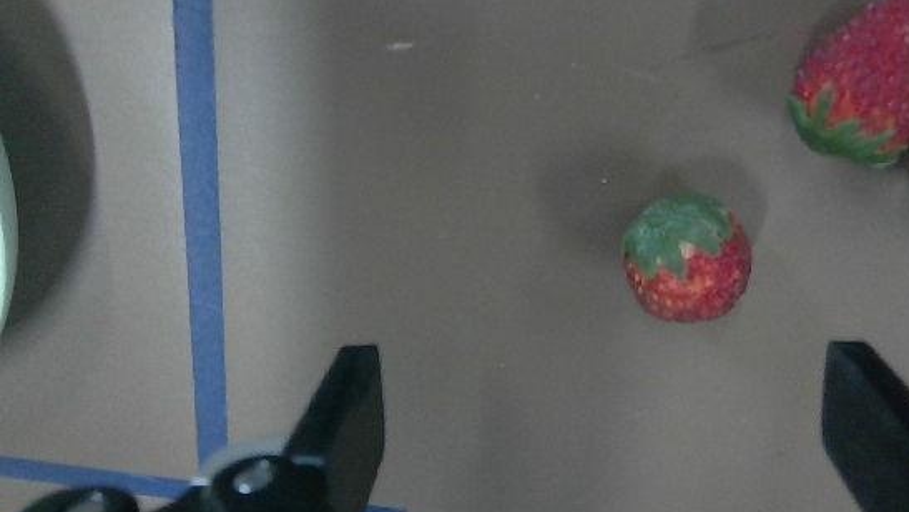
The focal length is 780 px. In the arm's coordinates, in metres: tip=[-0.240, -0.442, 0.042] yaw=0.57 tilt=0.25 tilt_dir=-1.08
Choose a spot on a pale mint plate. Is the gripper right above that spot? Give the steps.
Pale mint plate: at (9, 223)
Going straight down, the gripper lands at: (594, 232)
Error right in the image: about -0.141 m
Error up in the image: about 0.017 m
Image right, in the arm's axes = (cos(yaw), sin(yaw)) = (cos(0.57), sin(0.57)) = (0.842, 0.540)
Image up, in the arm's axes = (-sin(yaw), cos(yaw)) = (-0.540, 0.842)
Move = error right * image right + error up * image up = -0.141 * (0.842, 0.540) + 0.017 * (-0.540, 0.842) = (-0.128, -0.062) m
New position = tip + move = (-0.240, -0.442) + (-0.128, -0.062) = (-0.368, -0.504) m
Length of the move = sqrt((-0.128)^2 + (-0.062)^2) = 0.142 m
Lined up (within 0.02 m)? 0.142 >= 0.02, so no
